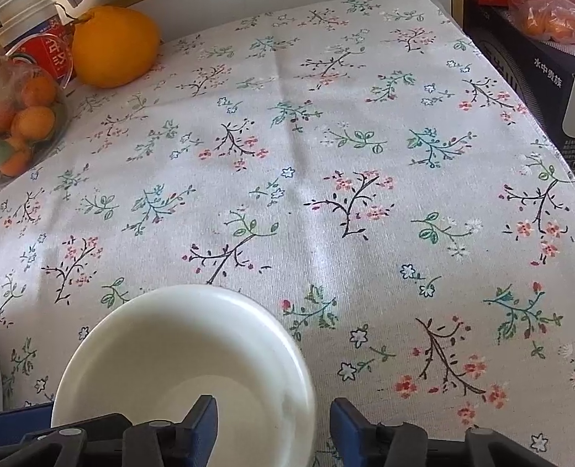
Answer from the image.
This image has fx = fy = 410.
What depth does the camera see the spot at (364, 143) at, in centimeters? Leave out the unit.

27.8

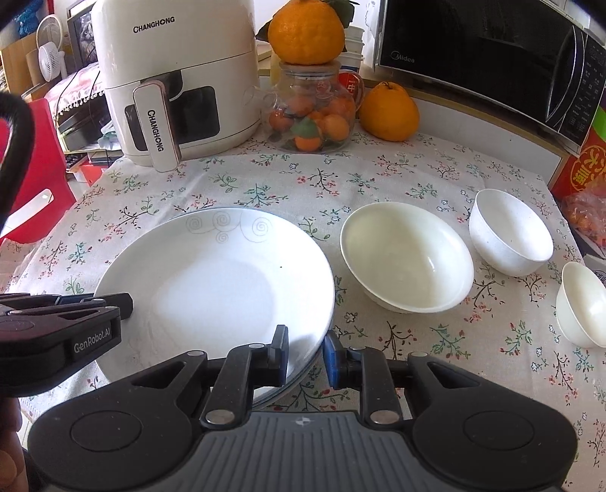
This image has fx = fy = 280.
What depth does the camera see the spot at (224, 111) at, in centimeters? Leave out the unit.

31.8

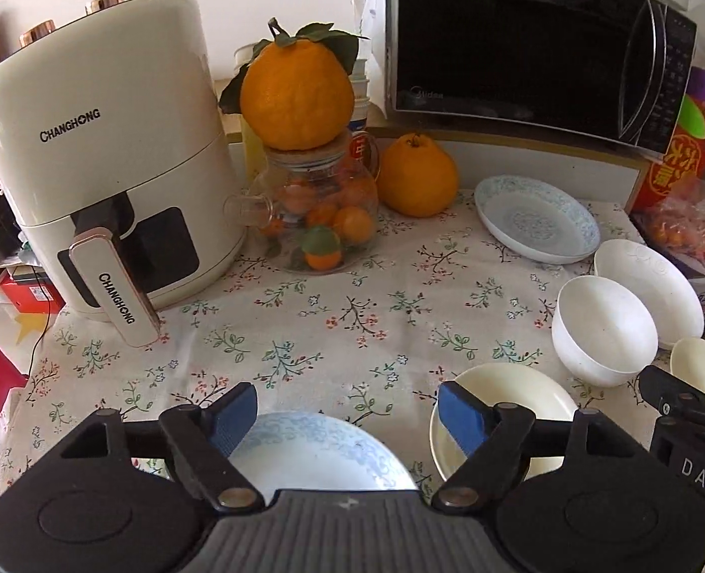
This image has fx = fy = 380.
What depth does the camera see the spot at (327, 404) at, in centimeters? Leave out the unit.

27.6

